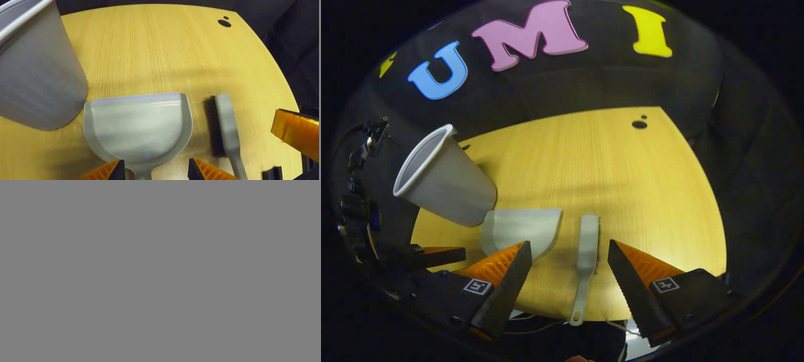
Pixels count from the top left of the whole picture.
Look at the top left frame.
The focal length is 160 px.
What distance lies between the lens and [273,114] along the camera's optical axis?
25.3 centimetres

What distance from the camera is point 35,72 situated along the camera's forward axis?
0.340ft

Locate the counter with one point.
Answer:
(154, 51)

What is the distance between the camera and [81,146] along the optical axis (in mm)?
200

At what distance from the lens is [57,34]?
11.3 centimetres

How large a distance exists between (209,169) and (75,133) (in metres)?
0.198

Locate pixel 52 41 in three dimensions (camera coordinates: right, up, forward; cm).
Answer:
(-9.2, 5.2, 11.1)

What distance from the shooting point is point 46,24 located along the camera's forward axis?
9.3cm

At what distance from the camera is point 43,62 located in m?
0.108

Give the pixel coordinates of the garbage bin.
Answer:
(19,70)

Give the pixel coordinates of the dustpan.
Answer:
(139, 125)

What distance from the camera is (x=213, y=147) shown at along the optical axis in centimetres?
21.6

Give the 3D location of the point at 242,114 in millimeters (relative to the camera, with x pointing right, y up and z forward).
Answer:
(144, -44, 246)

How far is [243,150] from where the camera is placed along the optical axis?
214 millimetres
